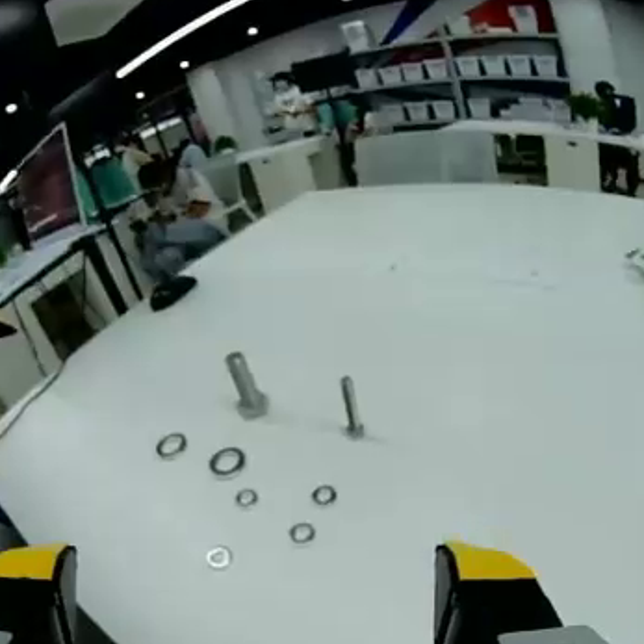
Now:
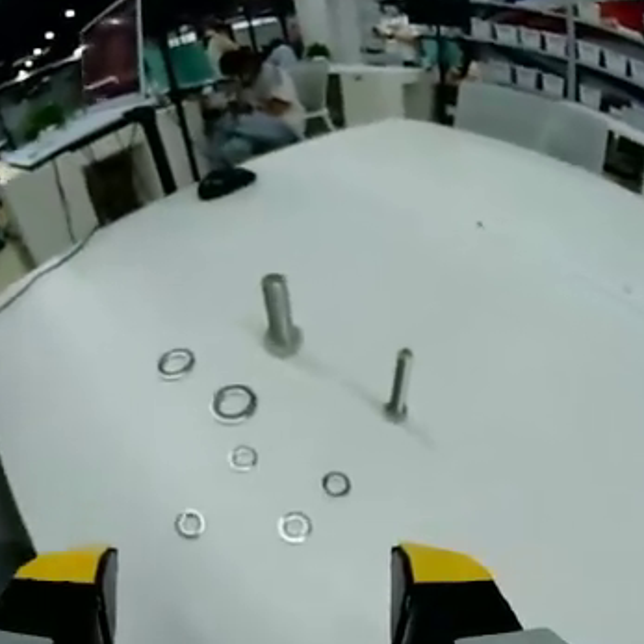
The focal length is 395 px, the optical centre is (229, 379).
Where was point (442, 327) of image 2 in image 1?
[378, 358]
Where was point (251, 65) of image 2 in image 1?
[167, 174]
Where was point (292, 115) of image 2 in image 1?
[214, 214]
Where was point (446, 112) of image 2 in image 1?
[351, 171]
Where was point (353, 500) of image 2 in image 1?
[341, 502]
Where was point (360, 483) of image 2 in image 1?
[343, 489]
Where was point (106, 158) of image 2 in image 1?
[52, 290]
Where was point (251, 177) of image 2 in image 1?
[193, 281]
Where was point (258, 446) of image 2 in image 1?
[255, 487]
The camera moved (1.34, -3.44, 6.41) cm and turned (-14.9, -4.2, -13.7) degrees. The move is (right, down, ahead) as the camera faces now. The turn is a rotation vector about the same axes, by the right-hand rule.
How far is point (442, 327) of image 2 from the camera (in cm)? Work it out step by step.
Same point in image 1: (378, 358)
Lens distortion: too large to triangulate
Depth by eye ~ 30.1 cm
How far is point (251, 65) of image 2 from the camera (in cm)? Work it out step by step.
Same point in image 1: (167, 174)
Lens distortion: too large to triangulate
Depth by eye ~ 161.4 cm
